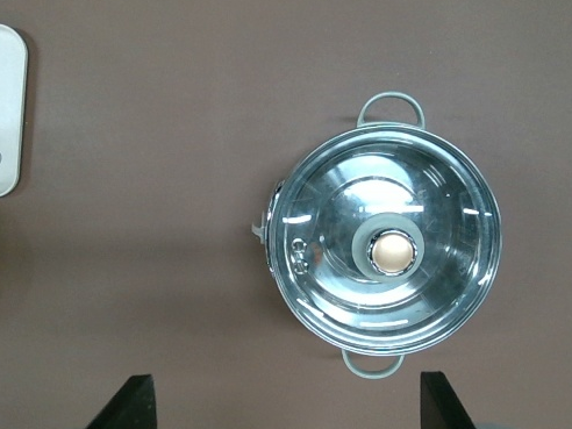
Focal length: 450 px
From the lens, point (423, 150) is about 48 centimetres away.
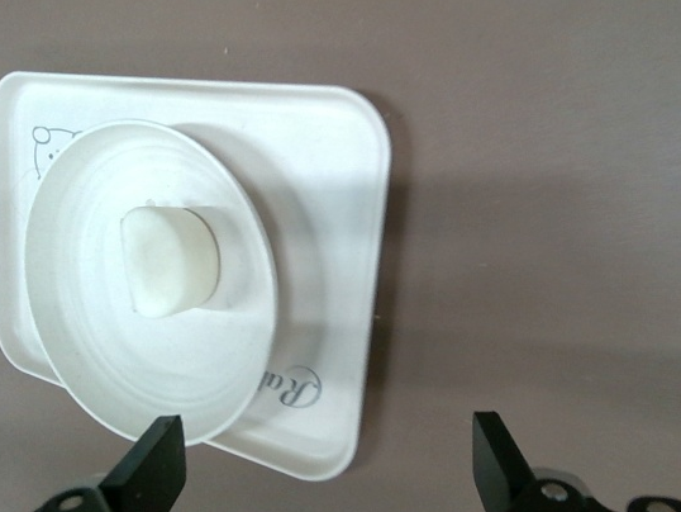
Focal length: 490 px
From the lens, point (587, 359) is about 23 centimetres away.
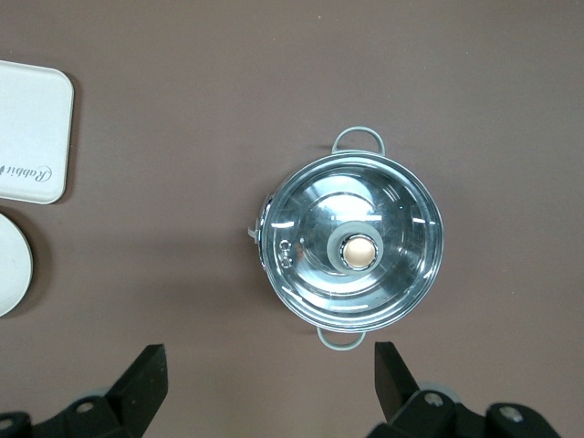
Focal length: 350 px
From the lens, point (43, 58) is about 57 centimetres away.
